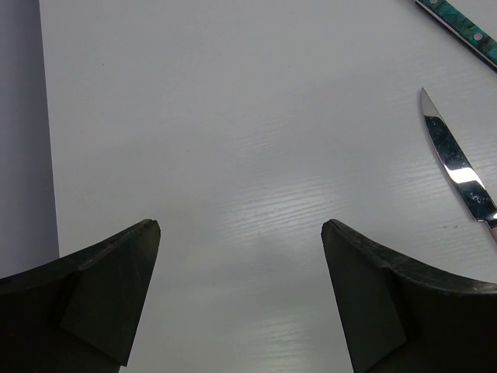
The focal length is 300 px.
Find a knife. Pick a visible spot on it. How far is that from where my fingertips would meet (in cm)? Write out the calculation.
Where the fingertips would meet: at (238, 224), depth ≈ 14.9 cm
Knife: at (467, 182), depth ≈ 23.0 cm
Ahead = object depth - fingertip depth = 23.0 - 14.9 = 8.1 cm
Right of the fingertips ≈ 17.2 cm
Down from the fingertips ≈ -2.3 cm
Total distance = sqrt(ahead^2 + right^2 + down^2) = sqrt(8.1^2 + 17.2^2 + (-2.3)^2) = 19.2 cm
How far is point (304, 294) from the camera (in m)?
0.249
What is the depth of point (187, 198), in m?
0.286
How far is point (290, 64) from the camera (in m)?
0.279
